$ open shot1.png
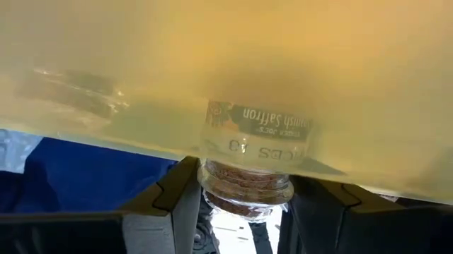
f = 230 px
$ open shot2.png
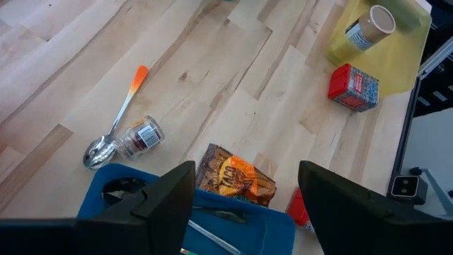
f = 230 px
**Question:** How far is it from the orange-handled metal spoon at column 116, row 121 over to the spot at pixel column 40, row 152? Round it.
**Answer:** The distance is about 10 centimeters.

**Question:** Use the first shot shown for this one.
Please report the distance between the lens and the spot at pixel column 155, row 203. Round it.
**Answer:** It's about 6 centimeters away.

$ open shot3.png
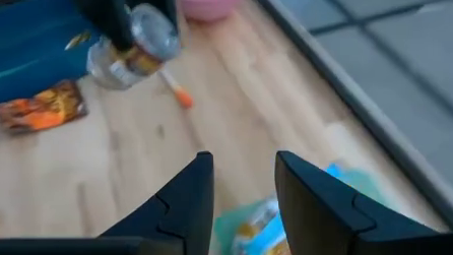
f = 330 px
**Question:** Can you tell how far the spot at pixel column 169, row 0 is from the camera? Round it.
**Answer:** 24 centimeters from the camera.

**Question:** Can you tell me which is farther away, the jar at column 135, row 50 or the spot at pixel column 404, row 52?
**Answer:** Looks like the spot at pixel column 404, row 52.

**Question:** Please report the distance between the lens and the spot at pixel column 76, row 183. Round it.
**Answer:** I'd estimate 43 centimeters.

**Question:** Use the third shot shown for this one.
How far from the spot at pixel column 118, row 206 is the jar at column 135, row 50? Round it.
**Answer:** Around 26 centimeters.

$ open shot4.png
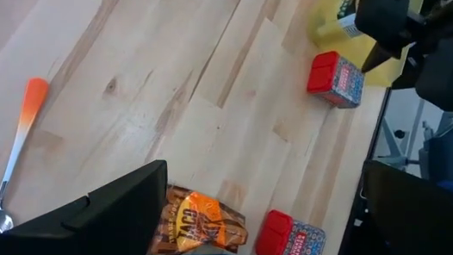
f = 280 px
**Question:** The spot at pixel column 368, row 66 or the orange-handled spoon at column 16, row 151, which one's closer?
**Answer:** Going with the orange-handled spoon at column 16, row 151.

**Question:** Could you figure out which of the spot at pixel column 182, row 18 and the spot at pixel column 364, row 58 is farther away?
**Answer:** The spot at pixel column 364, row 58.

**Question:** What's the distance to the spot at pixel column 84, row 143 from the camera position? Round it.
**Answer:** Around 29 centimeters.

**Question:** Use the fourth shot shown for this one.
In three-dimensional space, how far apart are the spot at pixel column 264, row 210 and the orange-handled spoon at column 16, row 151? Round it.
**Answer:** Just about 30 centimeters.

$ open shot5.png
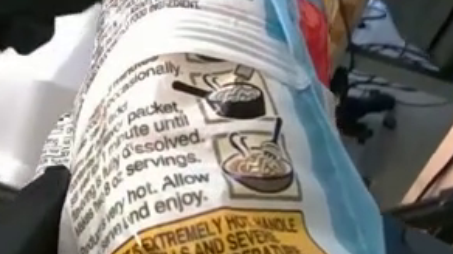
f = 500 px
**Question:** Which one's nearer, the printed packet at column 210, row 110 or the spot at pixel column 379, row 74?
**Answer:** The printed packet at column 210, row 110 is closer.

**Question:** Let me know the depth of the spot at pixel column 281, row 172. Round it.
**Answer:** Depth: 7 centimeters.

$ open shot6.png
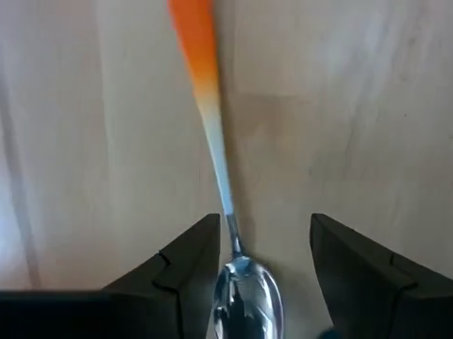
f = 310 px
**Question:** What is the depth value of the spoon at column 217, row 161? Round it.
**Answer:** Roughly 13 centimeters from the viewpoint.

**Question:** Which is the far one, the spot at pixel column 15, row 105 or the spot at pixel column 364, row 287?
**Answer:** The spot at pixel column 15, row 105 is farther.

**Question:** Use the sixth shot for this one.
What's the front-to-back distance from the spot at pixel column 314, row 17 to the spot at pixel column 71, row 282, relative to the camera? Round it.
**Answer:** Estimated 5 centimeters.

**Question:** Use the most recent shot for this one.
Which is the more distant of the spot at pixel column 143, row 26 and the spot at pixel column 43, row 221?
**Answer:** It's the spot at pixel column 43, row 221.

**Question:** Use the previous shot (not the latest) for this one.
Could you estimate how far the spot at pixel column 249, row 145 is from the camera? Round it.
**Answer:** 7 centimeters, roughly.

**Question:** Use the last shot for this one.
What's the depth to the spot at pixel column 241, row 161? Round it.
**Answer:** Estimated at 13 centimeters.

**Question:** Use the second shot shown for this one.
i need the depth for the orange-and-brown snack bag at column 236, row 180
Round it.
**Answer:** 34 centimeters.

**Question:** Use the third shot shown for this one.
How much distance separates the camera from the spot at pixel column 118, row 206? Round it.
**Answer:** Close to 41 centimeters.

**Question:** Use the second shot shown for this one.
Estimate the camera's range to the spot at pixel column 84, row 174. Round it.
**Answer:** 30 centimeters, roughly.

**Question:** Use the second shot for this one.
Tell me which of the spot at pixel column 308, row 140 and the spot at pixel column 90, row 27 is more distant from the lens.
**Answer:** The spot at pixel column 308, row 140 is further.

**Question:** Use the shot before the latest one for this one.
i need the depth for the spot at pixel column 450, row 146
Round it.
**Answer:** Maybe 67 centimeters.

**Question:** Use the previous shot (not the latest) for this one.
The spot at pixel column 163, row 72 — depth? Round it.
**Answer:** 7 centimeters.

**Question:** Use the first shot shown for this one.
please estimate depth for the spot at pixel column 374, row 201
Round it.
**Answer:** The depth is 6 centimeters.

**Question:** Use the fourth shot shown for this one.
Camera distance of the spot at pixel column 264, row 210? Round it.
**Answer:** Depth: 40 centimeters.

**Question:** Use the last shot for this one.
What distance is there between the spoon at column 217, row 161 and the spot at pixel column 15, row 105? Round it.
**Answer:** Around 9 centimeters.

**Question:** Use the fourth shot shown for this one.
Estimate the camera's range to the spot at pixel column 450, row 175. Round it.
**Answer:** Maybe 138 centimeters.

